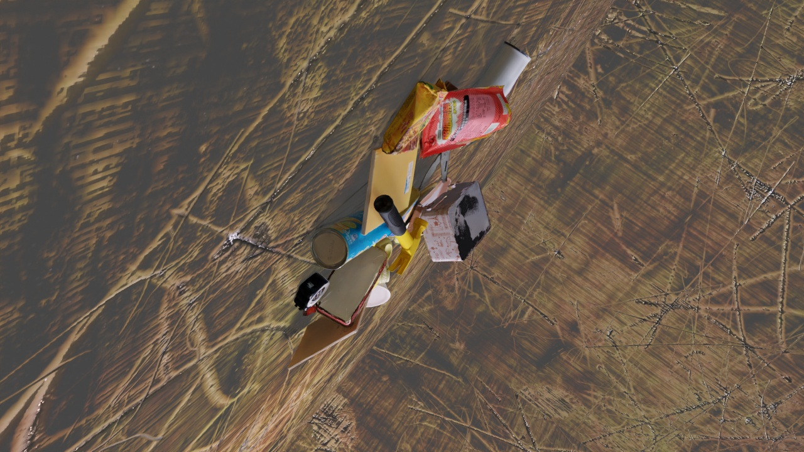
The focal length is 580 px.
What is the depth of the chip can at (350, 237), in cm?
100.9
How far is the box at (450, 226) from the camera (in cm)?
131.1
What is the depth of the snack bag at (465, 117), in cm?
105.1
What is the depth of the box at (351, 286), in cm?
116.0
